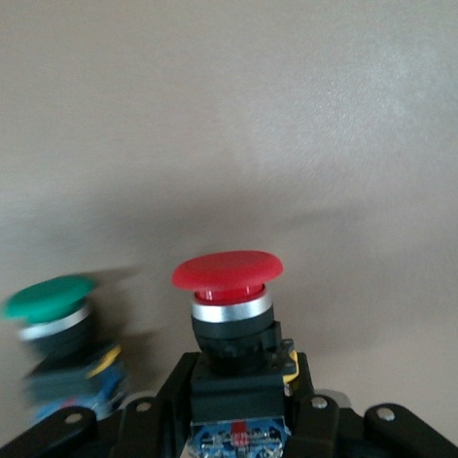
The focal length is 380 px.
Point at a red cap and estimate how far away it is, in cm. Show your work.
Position in the image: (227, 272)
Opposite edges: (173, 283), (281, 272)
Apparent size = sqrt((281 - 173)^2 + (283 - 272)^2) = 109 px
Actual size ≈ 3.9 cm
Distance = focal length * actual size / apparent size = 380 * 3.9 / 109 = 13.6 cm
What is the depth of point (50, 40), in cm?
18.4
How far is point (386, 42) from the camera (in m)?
0.18
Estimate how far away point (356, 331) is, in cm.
21.2
